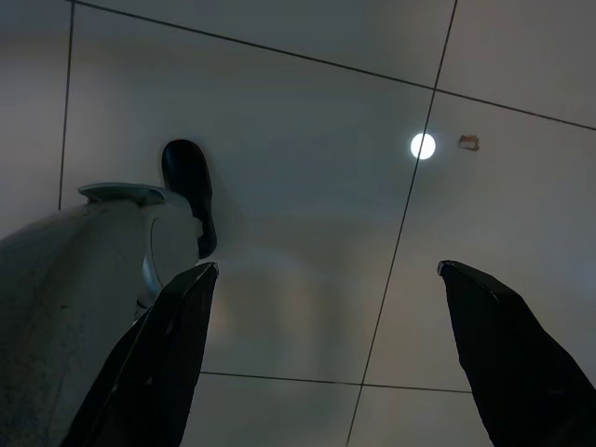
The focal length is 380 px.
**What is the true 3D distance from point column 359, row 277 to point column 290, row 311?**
5.4 inches

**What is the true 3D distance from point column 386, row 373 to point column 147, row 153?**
22.9 inches

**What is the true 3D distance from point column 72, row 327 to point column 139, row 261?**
3.7 inches

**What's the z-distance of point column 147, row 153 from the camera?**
22.3 inches

